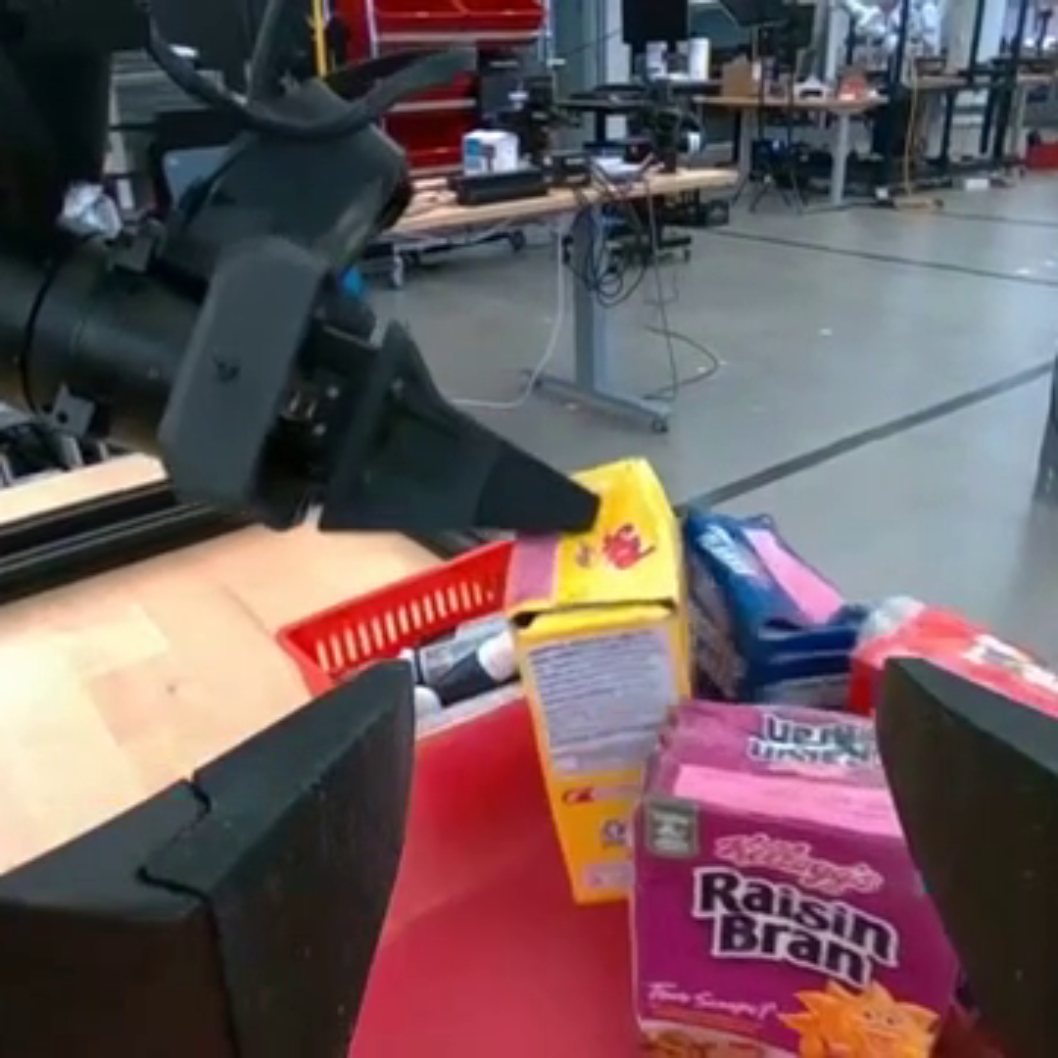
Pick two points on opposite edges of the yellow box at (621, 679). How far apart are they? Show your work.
Actual size ≈ 4.4 cm
Edge pixels: (524, 687), (688, 674)
Size in the image = sqrt((688 - 524)^2 + (687 - 674)^2) = 165 px
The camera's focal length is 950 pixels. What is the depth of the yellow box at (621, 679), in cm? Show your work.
Distance = focal length * actual size / size in the image = 950 * 4.4 / 165 = 25.3 cm
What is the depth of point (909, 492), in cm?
258.7
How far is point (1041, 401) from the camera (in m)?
3.158
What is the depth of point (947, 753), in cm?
9.0
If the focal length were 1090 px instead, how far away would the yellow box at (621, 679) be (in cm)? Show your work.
Distance = focal length * actual size / size in the image = 1090 * 4.4 / 165 = 29.1 cm
